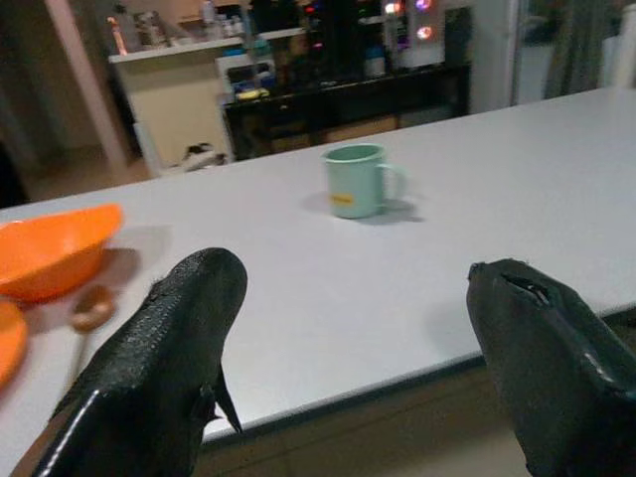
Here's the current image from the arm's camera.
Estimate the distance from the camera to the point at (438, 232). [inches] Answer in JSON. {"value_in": 18.5}
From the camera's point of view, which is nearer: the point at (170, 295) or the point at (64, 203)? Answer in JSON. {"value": "point at (170, 295)"}
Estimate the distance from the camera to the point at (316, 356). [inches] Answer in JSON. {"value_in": 12.7}
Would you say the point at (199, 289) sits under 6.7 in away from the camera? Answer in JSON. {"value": true}
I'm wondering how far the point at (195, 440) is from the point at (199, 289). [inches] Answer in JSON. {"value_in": 1.0}
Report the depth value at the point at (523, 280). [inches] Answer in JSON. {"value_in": 3.0}
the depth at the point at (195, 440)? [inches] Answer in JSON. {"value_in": 2.8}
